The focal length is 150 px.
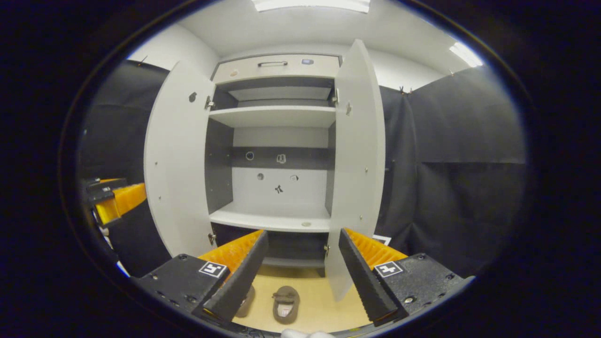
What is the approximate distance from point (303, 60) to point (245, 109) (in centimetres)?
31.8

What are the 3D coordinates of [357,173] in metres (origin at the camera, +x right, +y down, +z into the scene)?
(0.114, 0.002, 0.288)

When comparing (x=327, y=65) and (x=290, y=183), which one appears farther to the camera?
(x=290, y=183)

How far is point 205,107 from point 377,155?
0.543m

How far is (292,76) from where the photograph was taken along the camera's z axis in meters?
0.442

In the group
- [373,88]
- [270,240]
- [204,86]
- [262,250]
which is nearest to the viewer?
[262,250]

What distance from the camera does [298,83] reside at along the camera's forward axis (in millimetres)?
506

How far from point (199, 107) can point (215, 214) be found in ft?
1.545

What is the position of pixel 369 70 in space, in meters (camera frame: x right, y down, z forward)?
(0.128, -0.216, 0.195)

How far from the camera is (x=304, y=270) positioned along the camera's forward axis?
58.6 cm

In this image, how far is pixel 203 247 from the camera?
1.318 feet

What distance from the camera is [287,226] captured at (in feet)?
1.610

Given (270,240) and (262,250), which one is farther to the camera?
(270,240)

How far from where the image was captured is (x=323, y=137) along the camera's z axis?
0.729 metres

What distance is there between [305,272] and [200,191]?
61.5 centimetres

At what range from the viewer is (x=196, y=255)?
1.143 ft

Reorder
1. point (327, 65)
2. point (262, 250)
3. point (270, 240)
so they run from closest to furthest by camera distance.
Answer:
1. point (262, 250)
2. point (327, 65)
3. point (270, 240)

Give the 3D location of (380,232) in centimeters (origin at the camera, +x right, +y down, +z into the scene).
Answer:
(64.0, 55.1, 99.9)

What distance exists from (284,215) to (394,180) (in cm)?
86.9

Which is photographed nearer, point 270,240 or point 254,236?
point 254,236

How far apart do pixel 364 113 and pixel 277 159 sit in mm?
551

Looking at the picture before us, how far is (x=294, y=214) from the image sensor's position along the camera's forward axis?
0.622 meters

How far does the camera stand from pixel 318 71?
43.0cm
